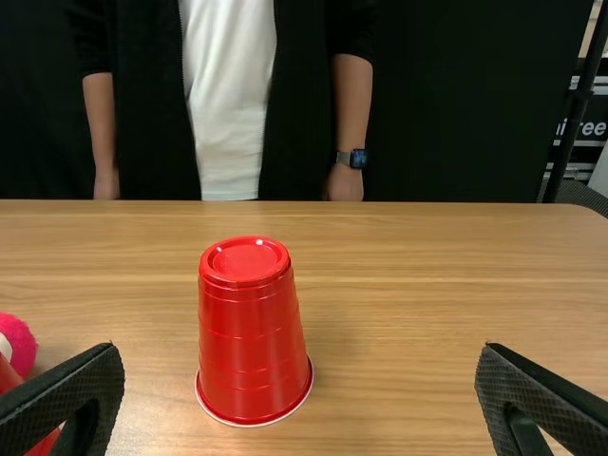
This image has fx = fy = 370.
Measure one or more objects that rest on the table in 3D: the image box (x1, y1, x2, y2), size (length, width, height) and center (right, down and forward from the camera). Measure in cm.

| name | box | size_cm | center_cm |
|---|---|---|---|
| red plastic cup | [196, 237, 314, 427] | [7.3, 7.2, 11.5] | [-3.8, 7.9, 26.6] |

